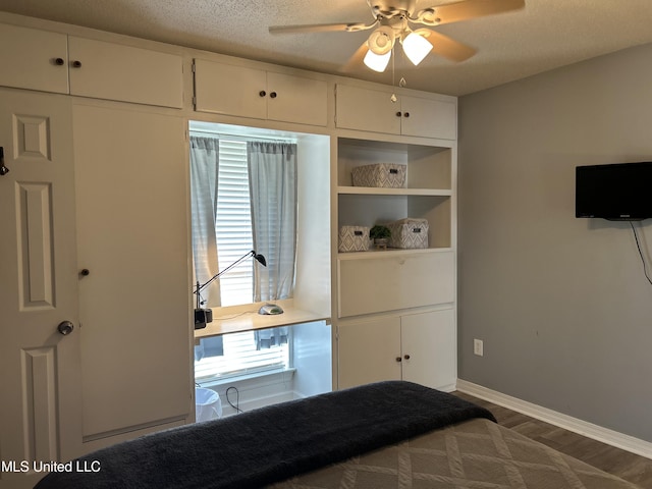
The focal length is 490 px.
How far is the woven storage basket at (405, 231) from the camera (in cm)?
368.8
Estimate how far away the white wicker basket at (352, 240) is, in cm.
336.7
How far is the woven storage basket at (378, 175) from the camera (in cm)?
353.3
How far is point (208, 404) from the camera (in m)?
2.975
